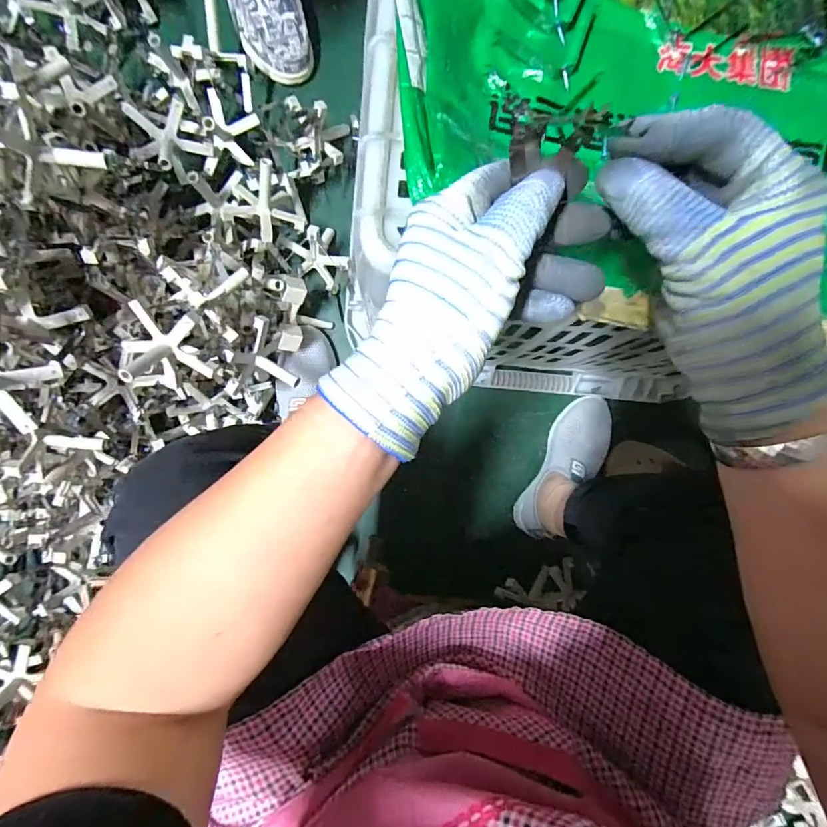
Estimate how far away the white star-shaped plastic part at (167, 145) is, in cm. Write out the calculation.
Opposite edges: (133, 150), (213, 150)
Physical size ≈ 11.1 cm
Size in pixels = 213 - 133 = 80 px
Focal length ≈ 440 px
Depth = focal length × physical size / size in pixels = 440 × 11.1 / 80 = 61.0 cm
